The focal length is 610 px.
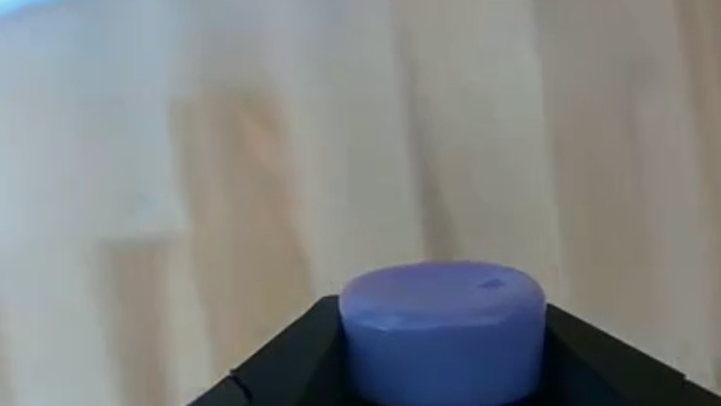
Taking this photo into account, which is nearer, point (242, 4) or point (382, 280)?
point (382, 280)

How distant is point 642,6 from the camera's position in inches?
7.59

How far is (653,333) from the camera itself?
0.200m

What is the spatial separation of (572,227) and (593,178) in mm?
18

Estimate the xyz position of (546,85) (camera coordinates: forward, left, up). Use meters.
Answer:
(0.201, -0.062, 0.039)

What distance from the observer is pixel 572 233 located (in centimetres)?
20.3

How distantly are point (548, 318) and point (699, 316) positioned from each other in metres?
0.132

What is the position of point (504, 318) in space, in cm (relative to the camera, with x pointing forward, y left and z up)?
(8.5, -2.0, -1.6)

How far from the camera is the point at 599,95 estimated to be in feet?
0.649

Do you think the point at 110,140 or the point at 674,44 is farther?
the point at 110,140

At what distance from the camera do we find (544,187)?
0.204 metres

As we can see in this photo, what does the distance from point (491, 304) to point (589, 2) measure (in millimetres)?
146

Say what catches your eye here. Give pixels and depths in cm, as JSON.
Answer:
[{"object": "purple paint bottle", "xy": [444, 327], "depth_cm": 8.3}]

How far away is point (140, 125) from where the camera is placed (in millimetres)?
231

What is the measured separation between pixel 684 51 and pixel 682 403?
159mm

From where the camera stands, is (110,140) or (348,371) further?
(110,140)

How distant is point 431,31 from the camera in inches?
8.15

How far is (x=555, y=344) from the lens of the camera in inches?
3.48
